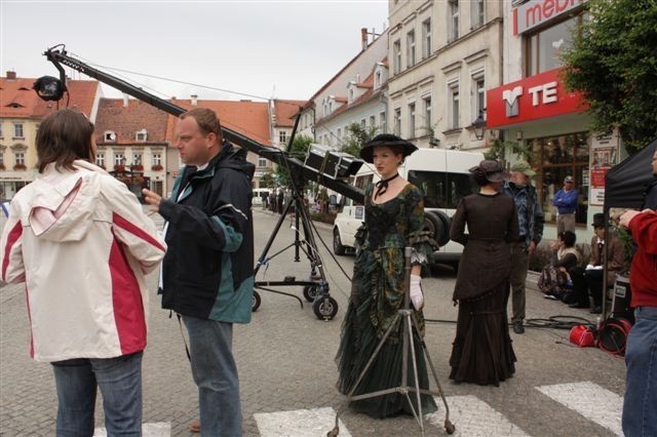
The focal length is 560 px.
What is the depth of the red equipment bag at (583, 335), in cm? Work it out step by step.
Edges: (568, 337), (594, 337)
Real size ~ 27.9 cm
Apparent size = 594 - 568 = 26 px
Depth = focal length * real size / apparent size = 560 * 27.9 / 26 = 600.9 cm
